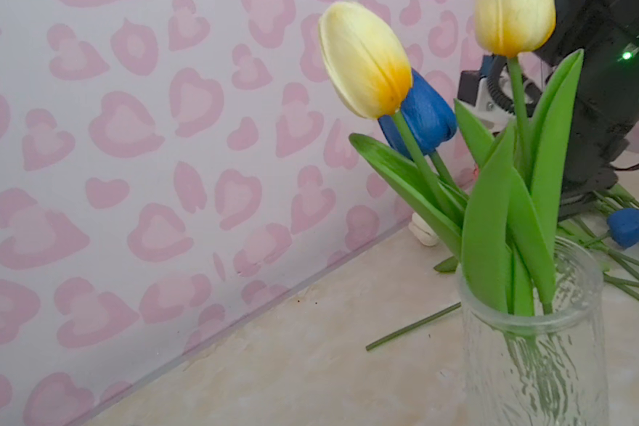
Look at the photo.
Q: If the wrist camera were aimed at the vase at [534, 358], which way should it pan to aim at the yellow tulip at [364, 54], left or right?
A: left
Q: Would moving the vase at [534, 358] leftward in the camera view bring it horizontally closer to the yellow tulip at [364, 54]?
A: yes
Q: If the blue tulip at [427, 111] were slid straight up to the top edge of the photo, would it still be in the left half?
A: no
